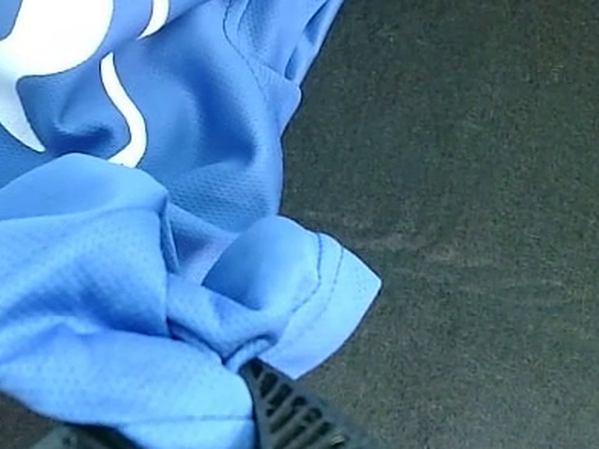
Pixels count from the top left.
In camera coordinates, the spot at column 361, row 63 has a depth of 0.230 meters.
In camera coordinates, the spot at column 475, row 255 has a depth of 0.236 meters.
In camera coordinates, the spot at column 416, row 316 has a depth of 0.230 meters.
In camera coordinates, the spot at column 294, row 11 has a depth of 0.202 meters.
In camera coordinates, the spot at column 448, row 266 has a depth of 0.233 meters.
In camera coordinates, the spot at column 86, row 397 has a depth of 0.100 meters.
